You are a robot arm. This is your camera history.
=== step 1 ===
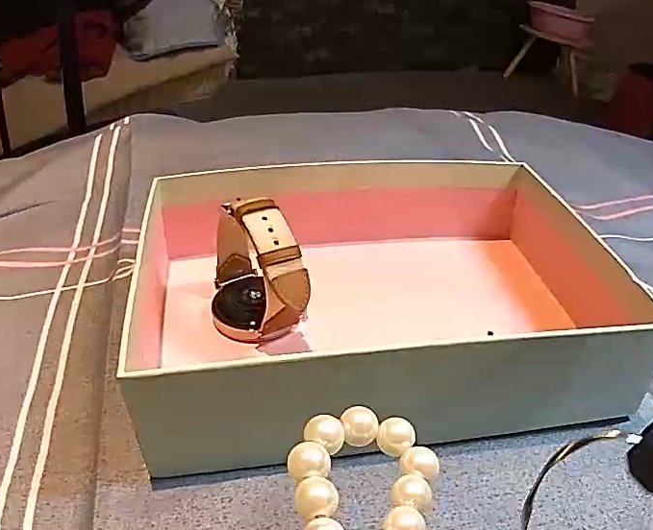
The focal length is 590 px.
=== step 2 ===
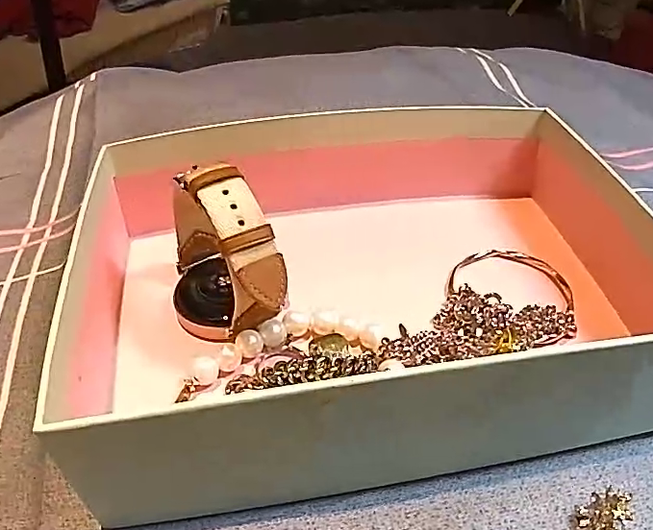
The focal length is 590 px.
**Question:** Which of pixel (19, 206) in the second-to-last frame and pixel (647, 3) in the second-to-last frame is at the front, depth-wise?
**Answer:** pixel (19, 206) in the second-to-last frame

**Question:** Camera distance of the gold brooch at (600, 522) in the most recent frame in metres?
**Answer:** 0.15

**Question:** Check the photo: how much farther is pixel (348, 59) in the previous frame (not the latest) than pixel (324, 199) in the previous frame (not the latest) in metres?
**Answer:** 2.26

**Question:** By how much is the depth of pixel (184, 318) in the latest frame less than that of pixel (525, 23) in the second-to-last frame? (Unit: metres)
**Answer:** 2.60

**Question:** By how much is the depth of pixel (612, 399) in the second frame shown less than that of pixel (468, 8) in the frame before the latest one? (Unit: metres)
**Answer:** 2.53

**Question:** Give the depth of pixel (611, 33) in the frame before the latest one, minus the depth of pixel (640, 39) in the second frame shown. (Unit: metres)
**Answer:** 0.98

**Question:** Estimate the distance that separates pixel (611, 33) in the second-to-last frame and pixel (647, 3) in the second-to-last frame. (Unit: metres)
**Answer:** 0.30

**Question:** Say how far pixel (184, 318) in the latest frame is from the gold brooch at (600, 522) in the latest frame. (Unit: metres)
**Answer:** 0.16

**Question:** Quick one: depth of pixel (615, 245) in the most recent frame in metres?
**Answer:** 0.22

